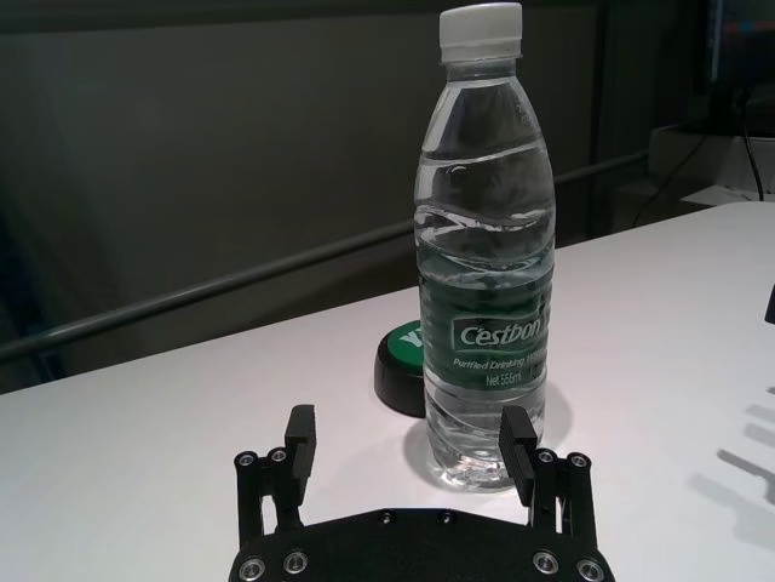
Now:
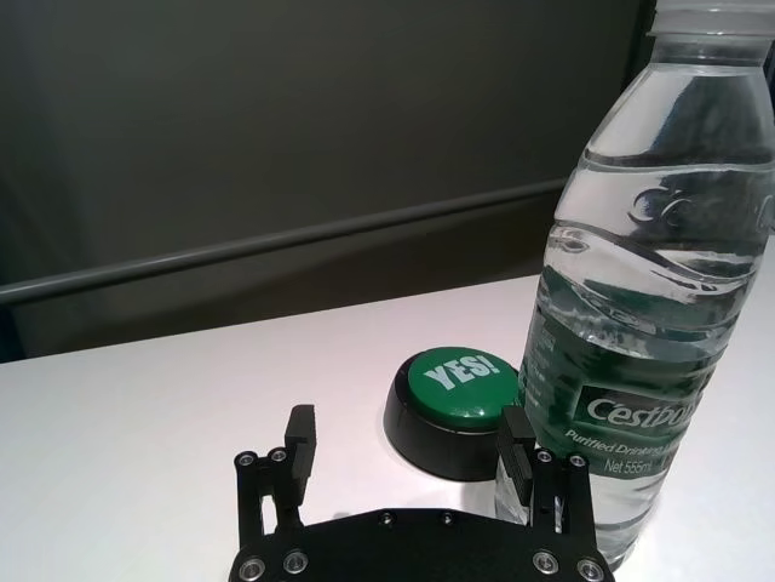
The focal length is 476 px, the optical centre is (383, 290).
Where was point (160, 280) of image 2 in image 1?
[186, 316]
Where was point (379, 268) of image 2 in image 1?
[385, 284]
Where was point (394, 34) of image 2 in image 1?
[369, 73]
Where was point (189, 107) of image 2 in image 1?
[196, 160]
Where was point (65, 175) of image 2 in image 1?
[97, 232]
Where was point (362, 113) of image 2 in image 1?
[349, 145]
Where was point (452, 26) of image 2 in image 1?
[421, 58]
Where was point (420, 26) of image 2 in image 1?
[392, 62]
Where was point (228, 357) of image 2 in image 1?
[243, 355]
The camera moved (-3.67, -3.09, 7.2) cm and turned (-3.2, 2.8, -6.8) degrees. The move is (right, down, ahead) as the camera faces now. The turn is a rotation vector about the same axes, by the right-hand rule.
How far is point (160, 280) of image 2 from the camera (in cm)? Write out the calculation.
Same point in image 1: (186, 316)
Lens distortion: small
Corrected for the turn = (186, 316) rotated by (3.2, -2.8, 6.8) degrees = (158, 264)
Disparity in y = 264 - 280 = -16 px
Pixels from centre = 264 - 290 = -26 px
Depth = (focal length · move down - pixels from centre · move ahead) / disparity = (476 · (-3.09) - (-26) · 7.2) / (-16) = (-1470.84 - (-187.2)) / (-16) = -1283.64 / (-16) = 80.2 cm
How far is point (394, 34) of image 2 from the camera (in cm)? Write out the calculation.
Same point in image 1: (369, 73)
Lens distortion: small
Corrected for the turn = (369, 73) rotated by (3.2, -2.8, 6.8) degrees = (373, 38)
Disparity in x = 373 - 394 = -21 px
Pixels from centre = 373 - 383 = -10 px
Depth = (focal length · move right - pixels from centre · move ahead) / disparity = (476 · (-3.67) - (-10) · 7.2) / (-21) = (-1746.92 - (-72)) / (-21) = -1674.92 / (-21) = 79.8 cm
